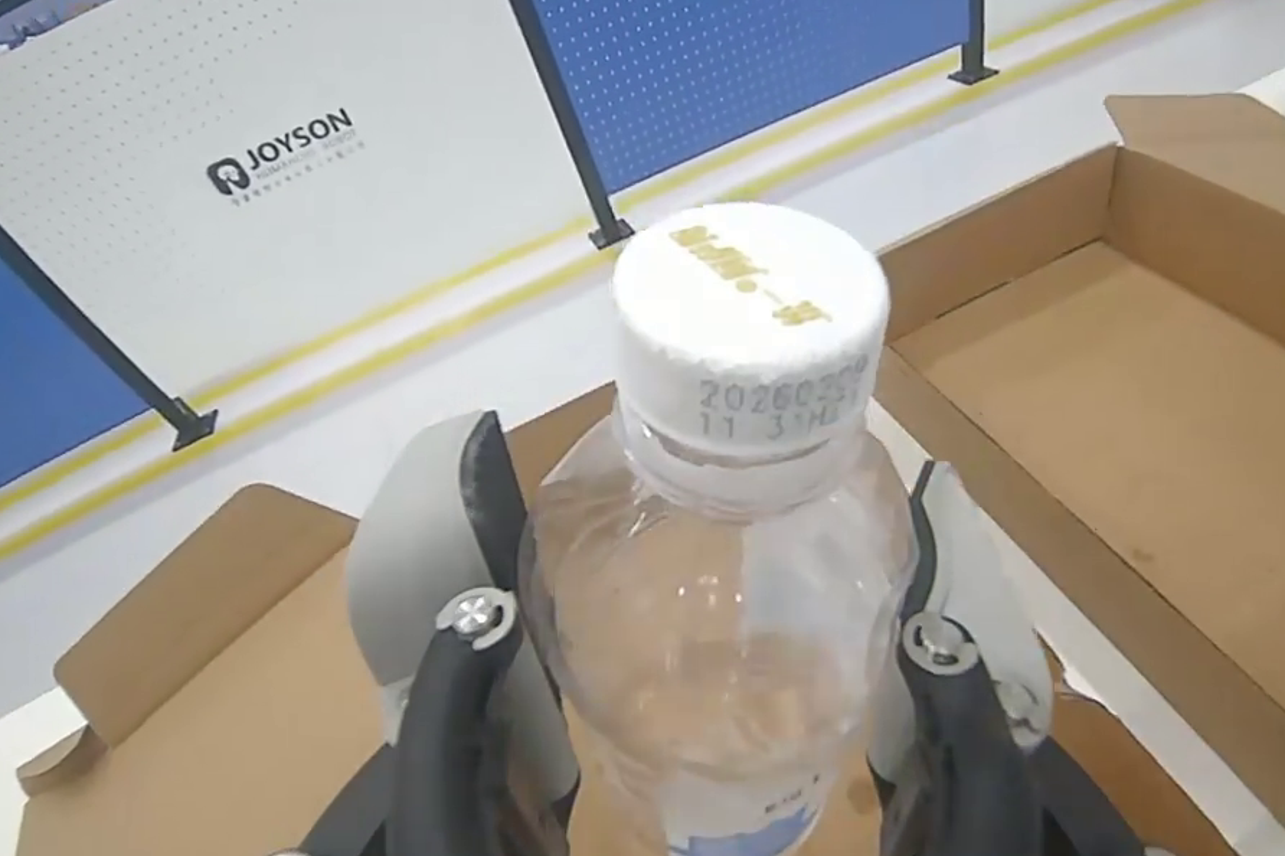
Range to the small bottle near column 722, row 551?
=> About 9.5 cm.
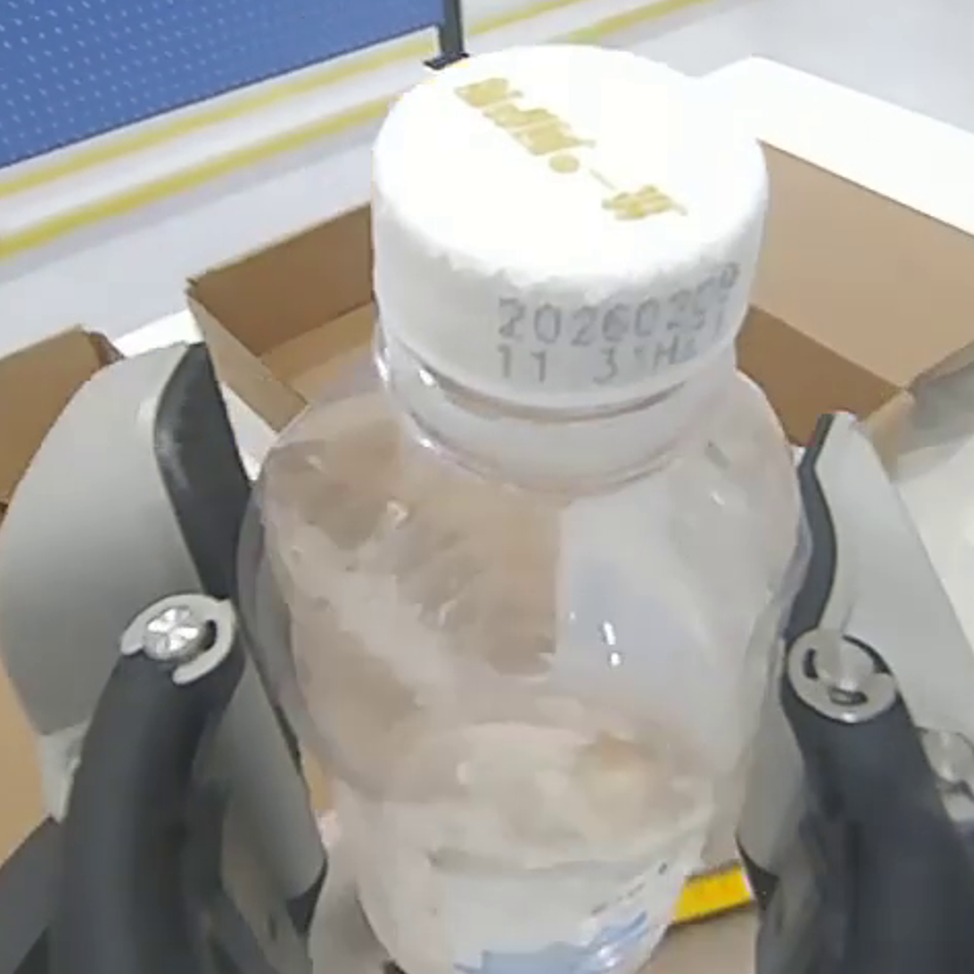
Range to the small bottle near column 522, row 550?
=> About 9.2 cm.
